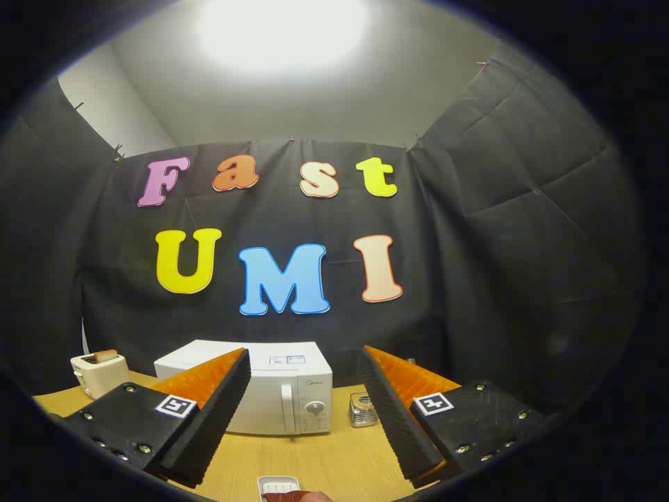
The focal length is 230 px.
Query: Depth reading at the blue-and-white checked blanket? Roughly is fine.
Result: No blue-and-white checked blanket visible.
